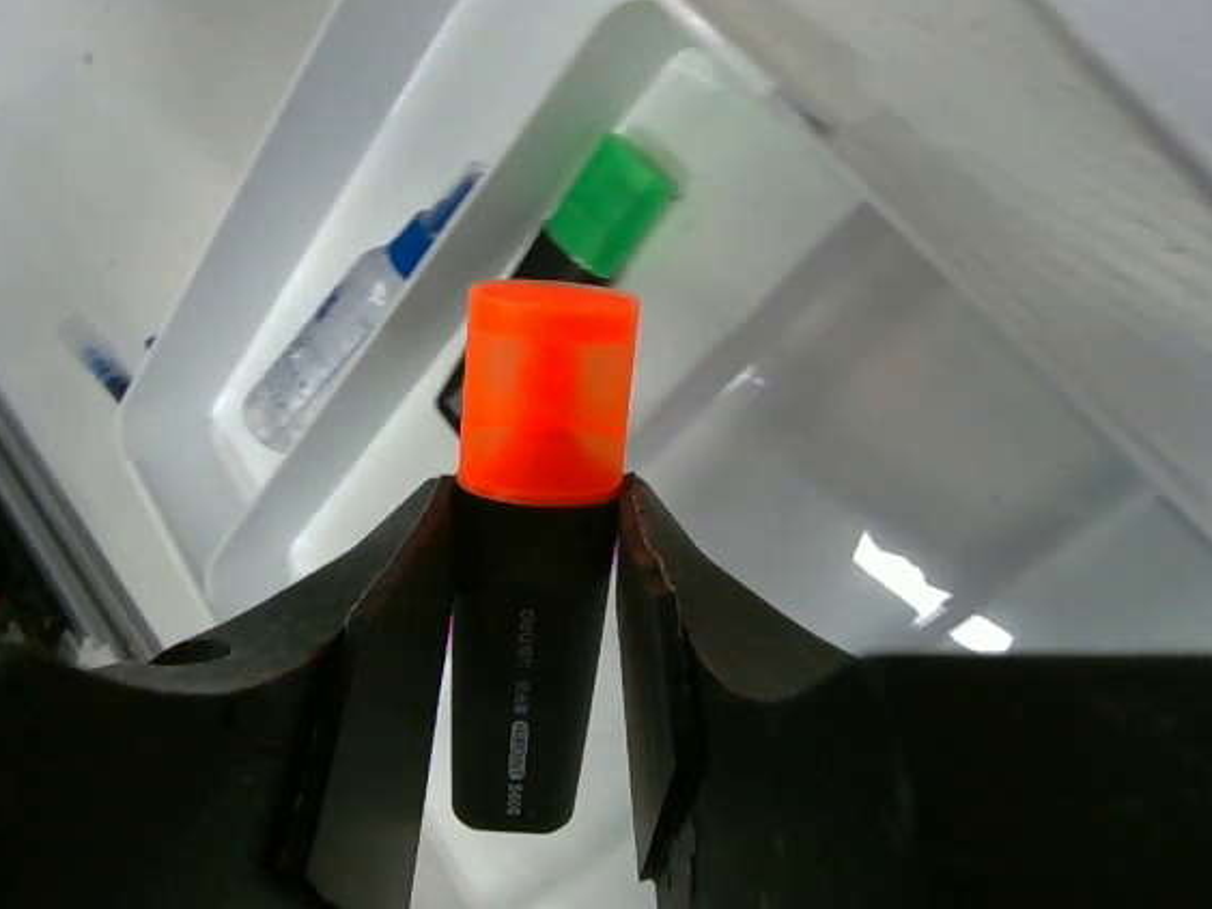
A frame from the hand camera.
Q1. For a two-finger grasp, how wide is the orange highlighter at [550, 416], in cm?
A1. Close to 2.5 cm.

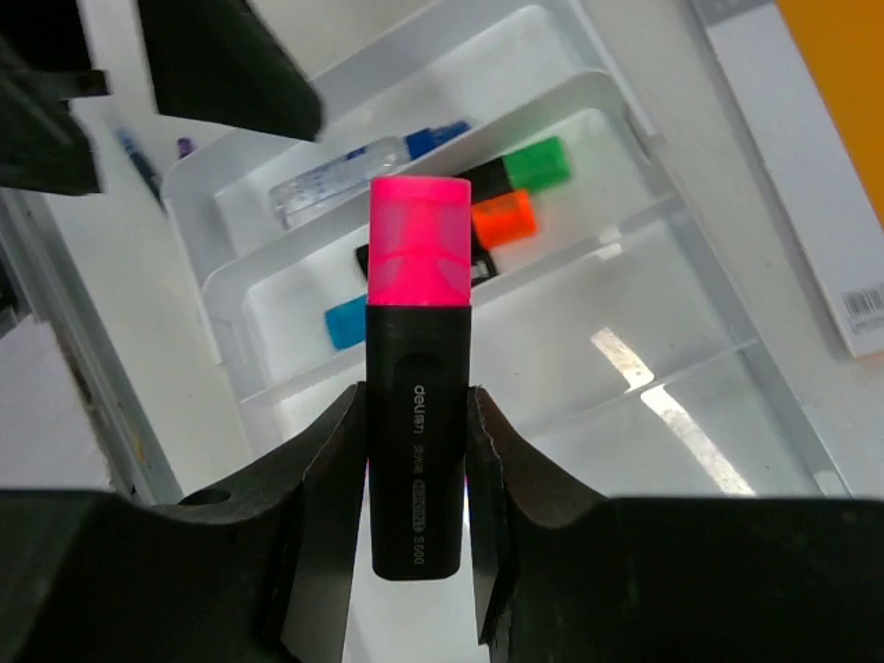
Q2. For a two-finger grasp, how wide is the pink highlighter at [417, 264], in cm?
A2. Close to 2.5 cm.

